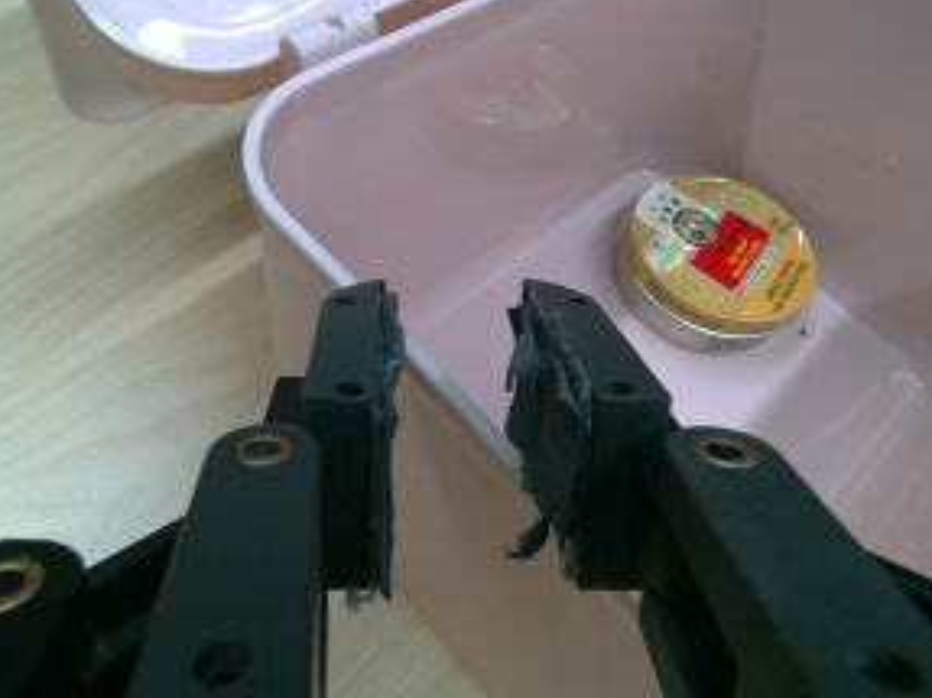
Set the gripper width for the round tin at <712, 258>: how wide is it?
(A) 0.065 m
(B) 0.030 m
(A)
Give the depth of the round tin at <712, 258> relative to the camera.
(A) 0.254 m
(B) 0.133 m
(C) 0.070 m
(A)
